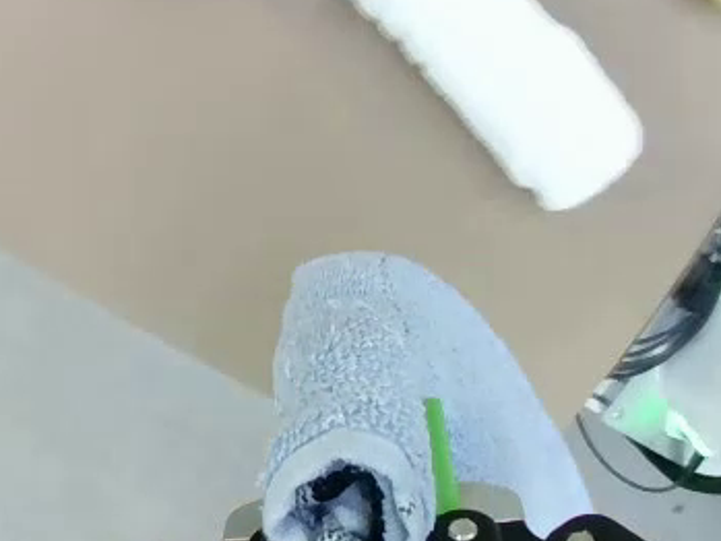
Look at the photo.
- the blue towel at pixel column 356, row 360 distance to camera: 14.3 centimeters
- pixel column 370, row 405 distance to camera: 12.7 centimeters
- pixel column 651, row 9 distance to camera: 47.8 centimeters
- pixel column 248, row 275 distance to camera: 53.9 centimeters
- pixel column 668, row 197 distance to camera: 52.6 centimeters
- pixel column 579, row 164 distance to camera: 44.4 centimeters
